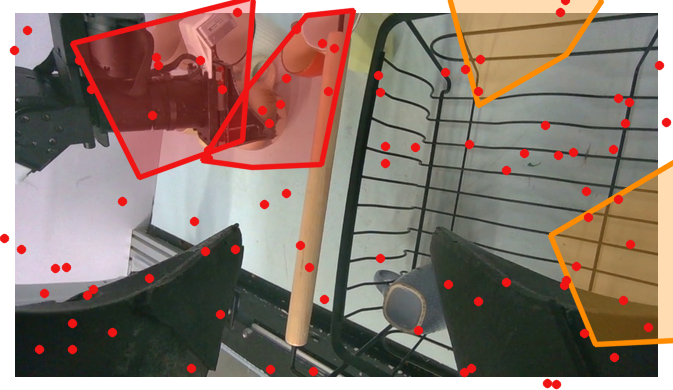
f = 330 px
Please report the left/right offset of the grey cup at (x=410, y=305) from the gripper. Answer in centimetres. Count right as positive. +6.5
